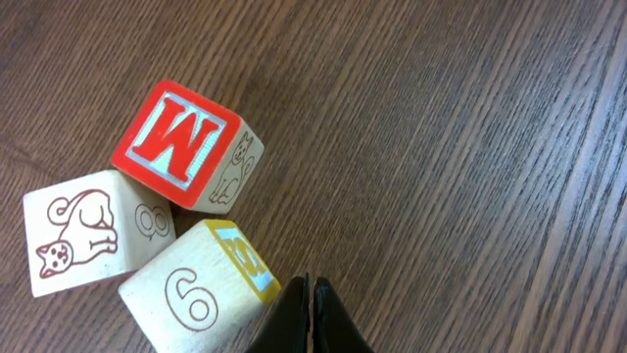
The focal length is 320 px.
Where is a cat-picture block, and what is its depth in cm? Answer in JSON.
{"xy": [190, 147], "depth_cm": 9.1}
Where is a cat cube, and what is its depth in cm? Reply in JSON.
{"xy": [99, 222], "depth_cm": 8.9}
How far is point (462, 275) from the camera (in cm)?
10.8
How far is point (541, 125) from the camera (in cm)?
11.4
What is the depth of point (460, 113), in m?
0.117
